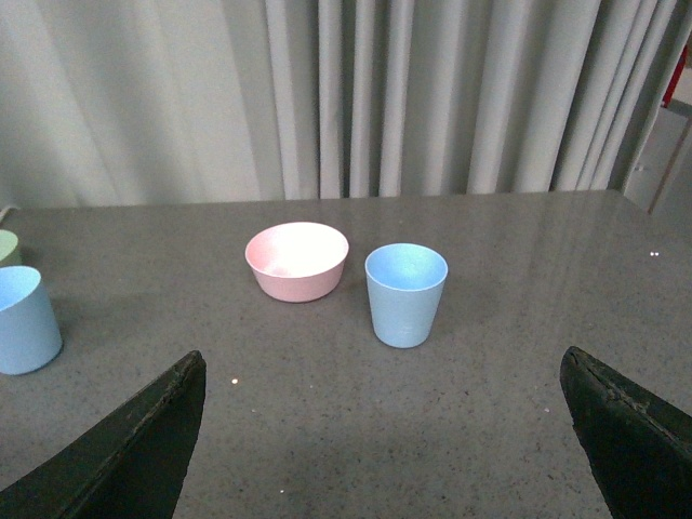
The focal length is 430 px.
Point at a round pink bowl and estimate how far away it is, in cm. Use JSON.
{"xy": [294, 258], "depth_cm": 56.1}
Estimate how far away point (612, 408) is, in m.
0.082
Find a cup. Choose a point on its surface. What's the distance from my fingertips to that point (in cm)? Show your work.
Where the fingertips would meet: at (380, 361), depth ≈ 10.0 cm
Cup: at (407, 273), depth ≈ 44.8 cm
Forward = object depth - fingertip depth = 44.8 - 10.0 = 34.8 cm
Right of the fingertips ≈ 5.5 cm
Down from the fingertips ≈ -1.4 cm
Total distance = √(forward² + right² + down²) = √(34.8² + 5.5² + (-1.4)²) = 35.3 cm
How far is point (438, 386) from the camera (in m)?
0.390
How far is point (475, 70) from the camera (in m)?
0.644
